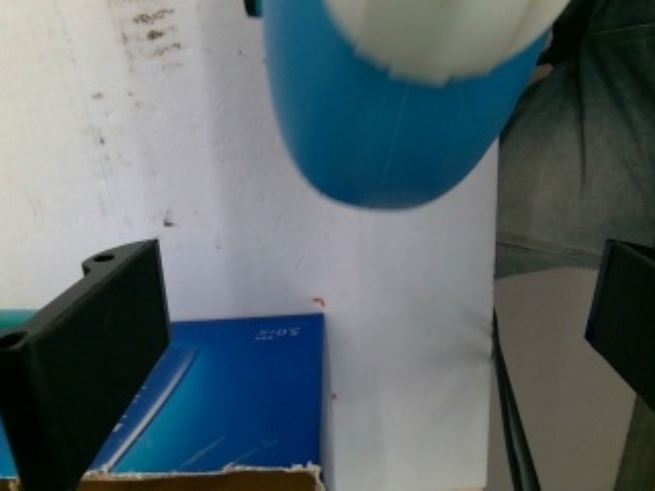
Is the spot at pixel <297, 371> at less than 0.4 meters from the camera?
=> Yes.
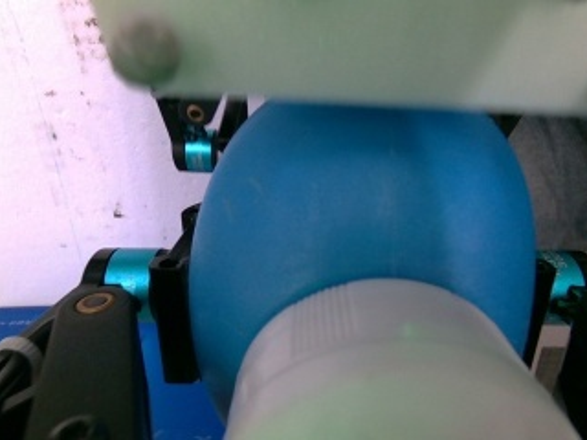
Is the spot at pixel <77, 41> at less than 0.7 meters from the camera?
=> Yes.
